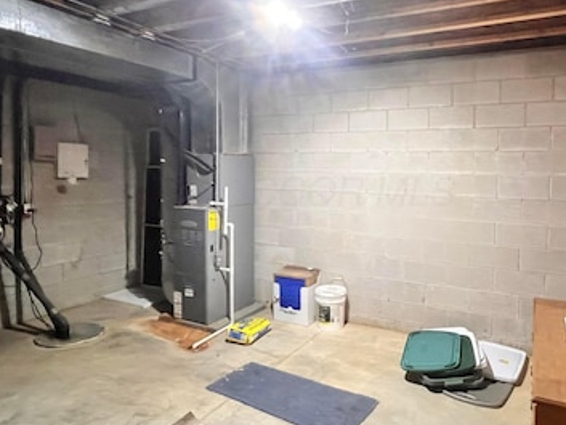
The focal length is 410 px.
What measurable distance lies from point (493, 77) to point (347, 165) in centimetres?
154

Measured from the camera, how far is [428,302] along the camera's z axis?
11.7ft

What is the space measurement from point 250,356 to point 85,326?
1.80m

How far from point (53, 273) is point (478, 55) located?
15.5 ft

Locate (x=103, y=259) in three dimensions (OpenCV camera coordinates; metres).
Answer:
(-2.02, 0.52, 5.26)

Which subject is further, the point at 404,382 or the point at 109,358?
the point at 109,358

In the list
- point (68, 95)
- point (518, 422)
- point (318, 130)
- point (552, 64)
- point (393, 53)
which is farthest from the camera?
point (68, 95)

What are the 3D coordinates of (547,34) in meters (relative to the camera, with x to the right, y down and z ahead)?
(1.92, -1.29, 2.58)

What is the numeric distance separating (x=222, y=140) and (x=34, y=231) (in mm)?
2131

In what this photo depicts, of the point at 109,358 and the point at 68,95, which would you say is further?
the point at 68,95

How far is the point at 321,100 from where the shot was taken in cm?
401

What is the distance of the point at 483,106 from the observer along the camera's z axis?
3140 mm

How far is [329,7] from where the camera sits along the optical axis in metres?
2.69

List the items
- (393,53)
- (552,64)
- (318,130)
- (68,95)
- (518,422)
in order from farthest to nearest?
(68,95) > (318,130) > (393,53) > (552,64) > (518,422)

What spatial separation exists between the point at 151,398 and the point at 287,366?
951 mm

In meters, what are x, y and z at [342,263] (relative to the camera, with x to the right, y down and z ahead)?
(0.64, 0.51, 4.06)

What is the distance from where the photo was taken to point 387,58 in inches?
139

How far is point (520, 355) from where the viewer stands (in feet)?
9.80

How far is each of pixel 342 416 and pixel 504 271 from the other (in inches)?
69.3

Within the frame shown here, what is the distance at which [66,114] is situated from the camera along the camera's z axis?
4.81 metres

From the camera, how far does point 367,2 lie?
261 centimetres

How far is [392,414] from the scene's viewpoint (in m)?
2.56
